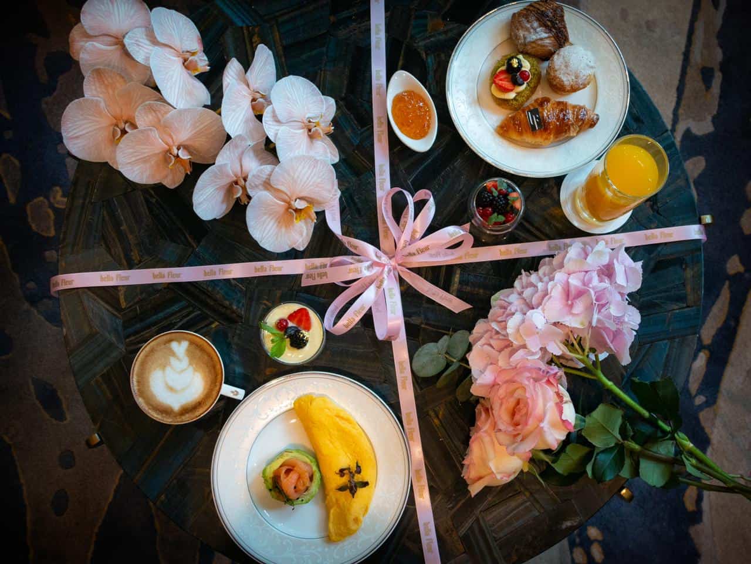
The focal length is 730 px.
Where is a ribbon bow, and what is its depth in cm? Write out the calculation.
Position in the image: (389, 266)
Opposite edges: (324, 317), (455, 225)
Size in the image = sqrt((455 - 324)^2 + (317 - 225)^2) = 160 px
Actual size: about 17.8 cm
Distance from the camera = focal length * actual size / size in the image = 730 * 17.8 / 160 = 81.2 cm
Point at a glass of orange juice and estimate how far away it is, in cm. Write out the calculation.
Position in the image: (622, 179)
Opposite edges: (581, 216), (659, 145)
Size in the image = sqrt((659 - 581)^2 + (216 - 145)^2) = 105 px
Actual size: about 11.6 cm
Distance from the camera = focal length * actual size / size in the image = 730 * 11.6 / 105 = 80.6 cm
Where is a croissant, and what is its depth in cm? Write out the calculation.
Position in the image: (547, 122)
Opposite edges: (498, 128), (598, 115)
Size in the image = sqrt((598 - 498)^2 + (128 - 115)^2) = 101 px
Actual size: about 11.3 cm
Distance from the camera = focal length * actual size / size in the image = 730 * 11.3 / 101 = 81.7 cm
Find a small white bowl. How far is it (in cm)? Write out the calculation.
Position in the image: (416, 86)
Opposite edges: (398, 70), (425, 150)
Size in the image = sqrt((425 - 398)^2 + (150 - 70)^2) = 84 px
Actual size: about 9.6 cm
Distance from the camera = focal length * actual size / size in the image = 730 * 9.6 / 84 = 83.4 cm
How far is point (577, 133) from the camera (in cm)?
82.9
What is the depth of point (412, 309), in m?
0.835
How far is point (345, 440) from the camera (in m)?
0.787
